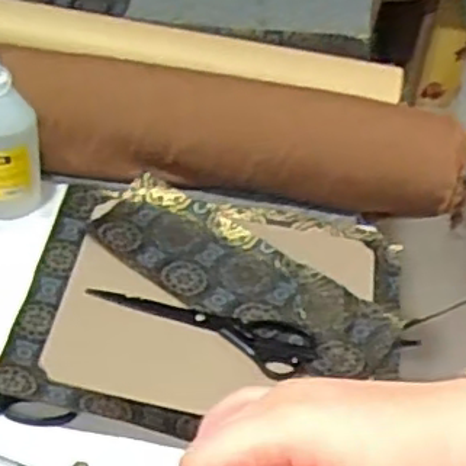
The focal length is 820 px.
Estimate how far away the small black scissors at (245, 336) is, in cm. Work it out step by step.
Edges: (92, 289), (288, 378)
True size parallel to the image plane ~ 22.6 cm
Size in the image = sqrt((288 - 92)**2 + (378 - 289)**2) = 215 px
Depth = focal length * true size / size in the image = 820 * 22.6 / 215 = 86.2 cm
